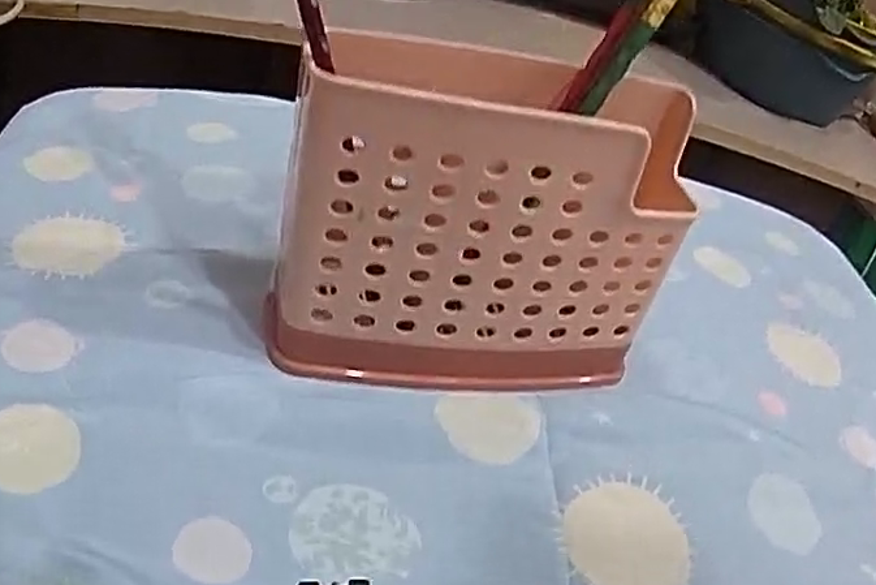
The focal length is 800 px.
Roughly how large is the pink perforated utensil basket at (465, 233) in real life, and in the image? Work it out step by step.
Physical span ≈ 15.7 cm
Edges: (462, 387), (512, 53)
Apparent span = √((512 − 462)² + (387 − 53)²) = 338 px
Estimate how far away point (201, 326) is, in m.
0.380
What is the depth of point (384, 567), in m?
0.302
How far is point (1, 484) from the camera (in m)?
0.295
